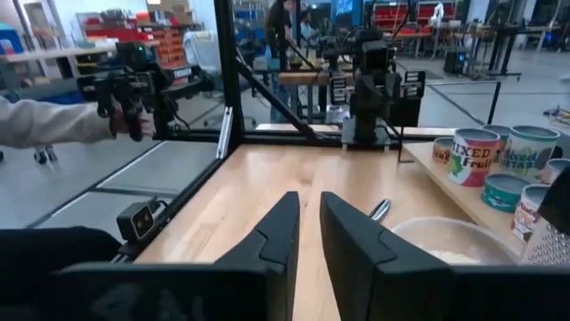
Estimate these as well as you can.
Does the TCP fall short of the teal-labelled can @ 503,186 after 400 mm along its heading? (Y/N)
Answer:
N.
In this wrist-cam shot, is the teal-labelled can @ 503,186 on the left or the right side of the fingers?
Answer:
Right.
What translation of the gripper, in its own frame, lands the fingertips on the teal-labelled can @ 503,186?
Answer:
Right by 314 mm, then down by 130 mm, then forward by 286 mm.
